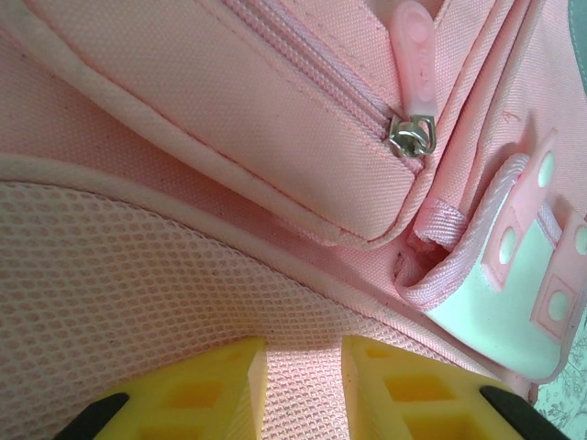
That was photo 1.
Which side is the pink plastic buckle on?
right
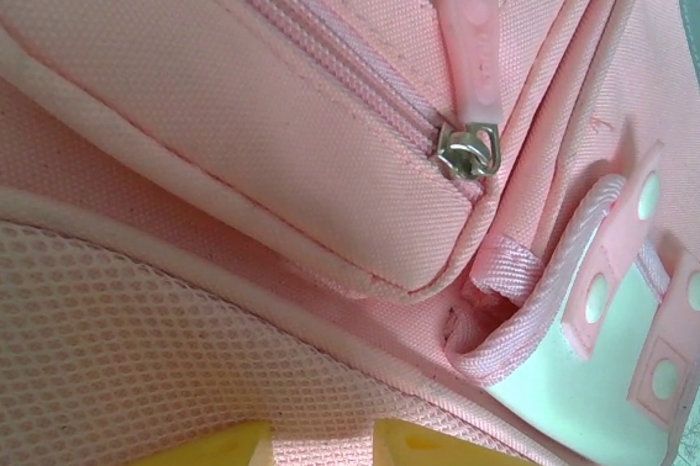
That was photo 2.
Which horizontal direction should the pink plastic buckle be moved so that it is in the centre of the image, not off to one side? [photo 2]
left
